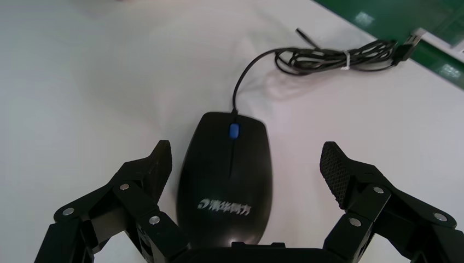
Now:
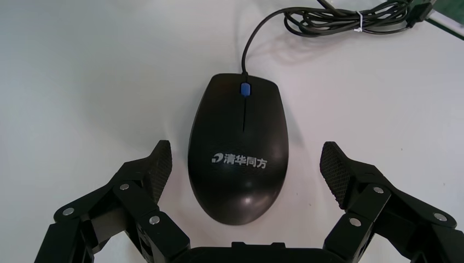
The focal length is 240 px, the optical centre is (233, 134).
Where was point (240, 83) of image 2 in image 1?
[229, 123]
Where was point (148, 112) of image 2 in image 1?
[140, 147]
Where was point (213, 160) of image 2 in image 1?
[199, 206]
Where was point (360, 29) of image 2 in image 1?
[347, 67]
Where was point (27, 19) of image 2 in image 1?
[28, 53]
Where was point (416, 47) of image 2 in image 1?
[400, 85]
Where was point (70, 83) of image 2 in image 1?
[66, 117]
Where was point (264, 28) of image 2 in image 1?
[255, 66]
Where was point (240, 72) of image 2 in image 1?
[230, 109]
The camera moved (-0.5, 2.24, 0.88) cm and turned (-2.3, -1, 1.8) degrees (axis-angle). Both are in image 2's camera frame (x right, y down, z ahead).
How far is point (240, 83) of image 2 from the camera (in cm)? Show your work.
Match in image 1: (229, 123)
Lens distortion: small
With the camera's turn undone = (229, 123) rotated by (2.3, 1, -1.8) degrees = (233, 113)
Disparity in y = 113 - 83 = 30 px
Pixels from centre = 113 - 134 = -21 px
Depth = (focal length * move down - pixels from centre * move ahead) / disparity = (240 * 2.24 - (-21) * 0.88) / 30 = (537.6 - (-18.48)) / 30 = 556.08 / 30 = 18.5 cm
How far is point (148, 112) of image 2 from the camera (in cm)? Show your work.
Match in image 1: (140, 147)
Lens distortion: small
With the camera's turn undone = (140, 147) rotated by (2.3, 1, -1.8) degrees = (145, 140)
Disparity in y = 140 - 112 = 28 px
Pixels from centre = 140 - 134 = 6 px
Depth = (focal length * move down - pixels from centre * move ahead) / disparity = (240 * 2.24 - 6 * 0.88) / 28 = (537.6 - 5.28) / 28 = 532.32 / 28 = 19.0 cm
